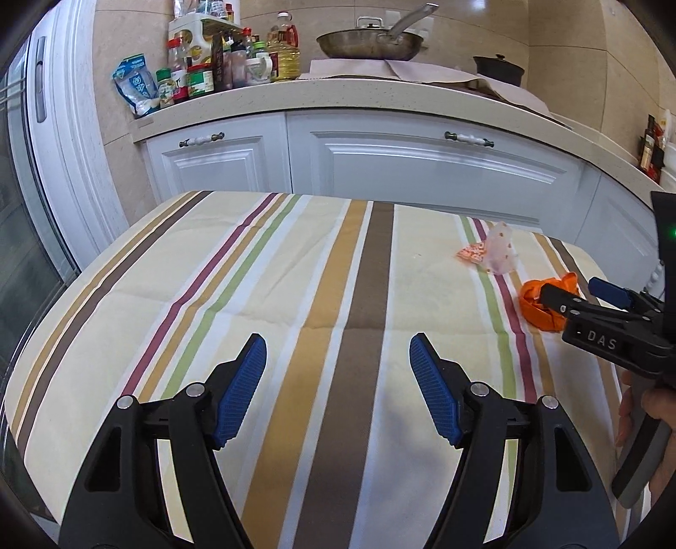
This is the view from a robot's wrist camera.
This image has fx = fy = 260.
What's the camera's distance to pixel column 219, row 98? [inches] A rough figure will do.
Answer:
~16 in
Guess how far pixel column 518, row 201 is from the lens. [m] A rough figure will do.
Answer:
~0.54 m
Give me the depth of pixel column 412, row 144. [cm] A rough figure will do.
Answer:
~49 cm
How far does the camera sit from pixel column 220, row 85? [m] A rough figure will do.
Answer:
~0.47 m
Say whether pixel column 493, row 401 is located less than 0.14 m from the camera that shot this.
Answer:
yep
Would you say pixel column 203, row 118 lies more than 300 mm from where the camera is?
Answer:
yep
